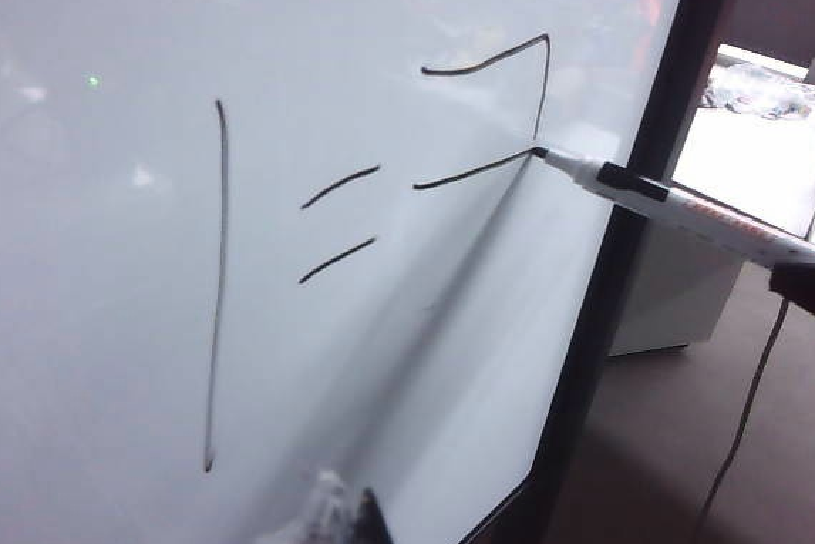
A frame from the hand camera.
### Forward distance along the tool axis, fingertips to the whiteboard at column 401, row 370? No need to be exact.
approx. 16 cm

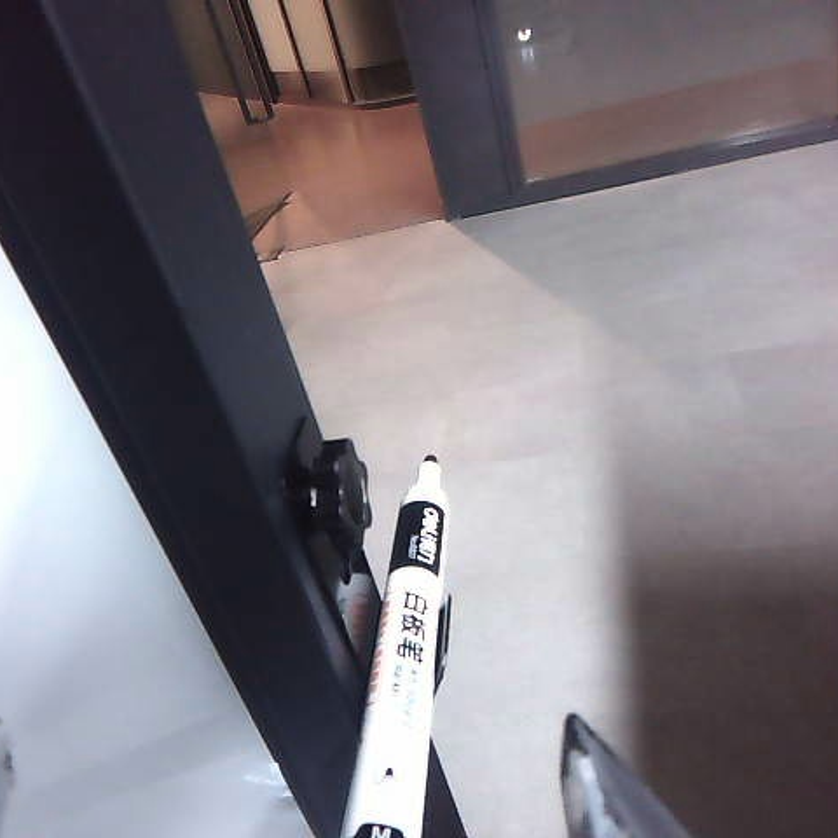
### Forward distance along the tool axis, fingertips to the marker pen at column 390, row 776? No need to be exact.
approx. 4 cm

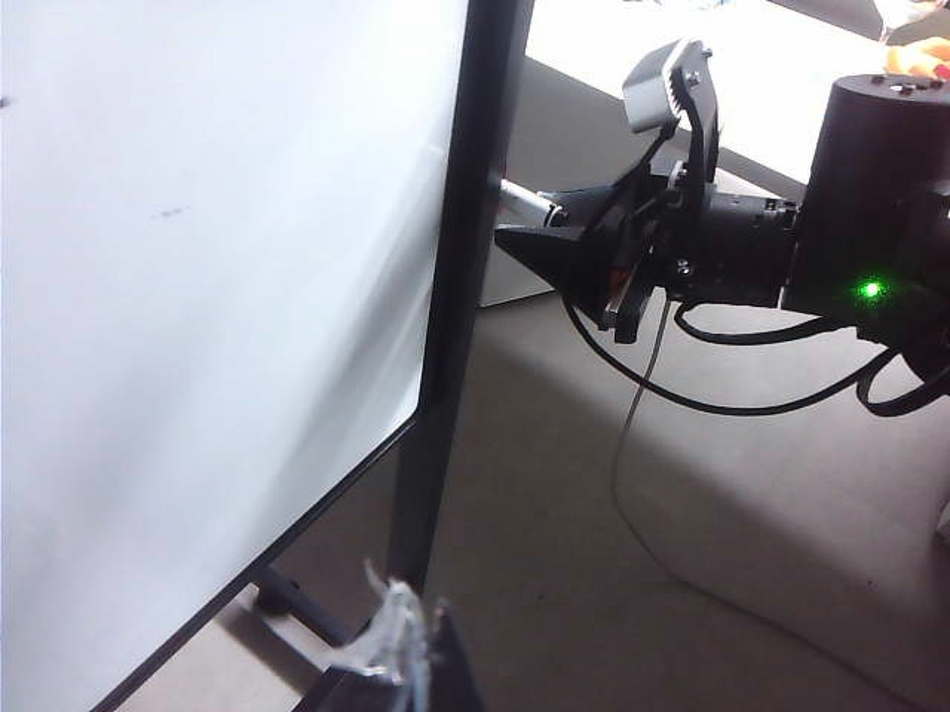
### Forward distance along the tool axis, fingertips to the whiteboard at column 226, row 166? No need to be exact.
approx. 18 cm

